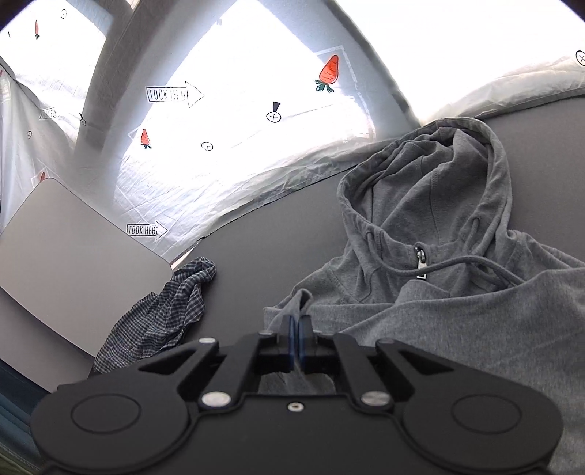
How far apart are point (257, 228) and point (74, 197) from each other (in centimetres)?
65.3

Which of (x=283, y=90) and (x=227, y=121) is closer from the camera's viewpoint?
(x=283, y=90)

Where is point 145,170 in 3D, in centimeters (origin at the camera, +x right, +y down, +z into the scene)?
(-44.5, -24.4, 67.7)

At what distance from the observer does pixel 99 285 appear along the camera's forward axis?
2.158ft

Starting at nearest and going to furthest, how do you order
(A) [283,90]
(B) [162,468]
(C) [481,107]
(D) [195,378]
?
(B) [162,468] → (D) [195,378] → (C) [481,107] → (A) [283,90]

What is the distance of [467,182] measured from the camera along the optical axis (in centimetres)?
26.5

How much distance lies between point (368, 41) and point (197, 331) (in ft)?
1.925

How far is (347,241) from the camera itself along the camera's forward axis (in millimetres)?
362

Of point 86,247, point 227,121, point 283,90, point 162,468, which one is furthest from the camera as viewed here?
point 86,247

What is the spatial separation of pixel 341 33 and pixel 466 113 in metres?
0.225

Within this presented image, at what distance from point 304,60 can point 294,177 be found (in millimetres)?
265

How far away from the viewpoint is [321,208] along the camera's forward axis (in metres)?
0.468

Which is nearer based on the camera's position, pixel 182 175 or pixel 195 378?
pixel 195 378

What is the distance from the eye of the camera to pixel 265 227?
57.0 centimetres

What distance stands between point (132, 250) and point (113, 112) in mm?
440

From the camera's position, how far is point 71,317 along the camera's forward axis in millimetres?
565

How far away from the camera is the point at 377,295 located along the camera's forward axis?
0.261m

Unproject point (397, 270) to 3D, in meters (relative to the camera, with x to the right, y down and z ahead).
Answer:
(0.095, 0.016, 0.249)

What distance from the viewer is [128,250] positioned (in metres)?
0.754

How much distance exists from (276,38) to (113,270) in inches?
29.97

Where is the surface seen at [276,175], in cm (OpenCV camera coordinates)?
(-5.1, -18.1, 61.4)

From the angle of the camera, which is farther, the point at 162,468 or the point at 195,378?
the point at 195,378

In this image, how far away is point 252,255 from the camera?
0.533 metres
